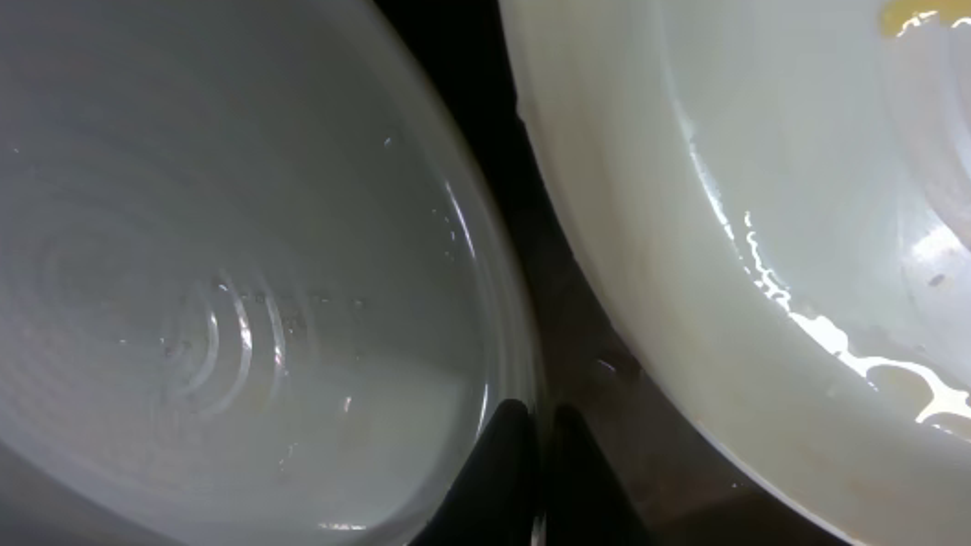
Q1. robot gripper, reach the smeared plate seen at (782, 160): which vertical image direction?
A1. up

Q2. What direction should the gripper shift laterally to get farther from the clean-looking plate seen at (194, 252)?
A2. right

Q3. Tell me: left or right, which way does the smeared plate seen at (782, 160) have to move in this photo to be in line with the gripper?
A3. left

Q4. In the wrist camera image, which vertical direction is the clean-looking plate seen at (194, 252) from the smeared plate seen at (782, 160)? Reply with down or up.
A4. down

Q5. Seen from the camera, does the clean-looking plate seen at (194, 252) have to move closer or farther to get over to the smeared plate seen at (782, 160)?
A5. closer

